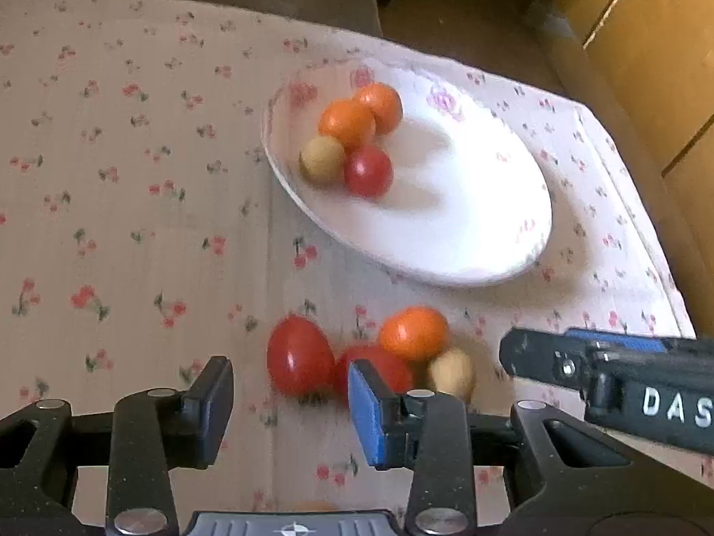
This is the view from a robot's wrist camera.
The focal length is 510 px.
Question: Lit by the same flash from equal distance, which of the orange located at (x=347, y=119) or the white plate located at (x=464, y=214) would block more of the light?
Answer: the white plate

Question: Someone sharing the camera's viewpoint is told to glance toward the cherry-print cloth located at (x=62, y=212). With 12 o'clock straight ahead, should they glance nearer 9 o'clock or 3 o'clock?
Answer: 9 o'clock

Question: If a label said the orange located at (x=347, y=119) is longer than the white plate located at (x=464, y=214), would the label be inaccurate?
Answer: yes

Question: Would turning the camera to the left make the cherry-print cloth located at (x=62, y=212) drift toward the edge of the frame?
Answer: no

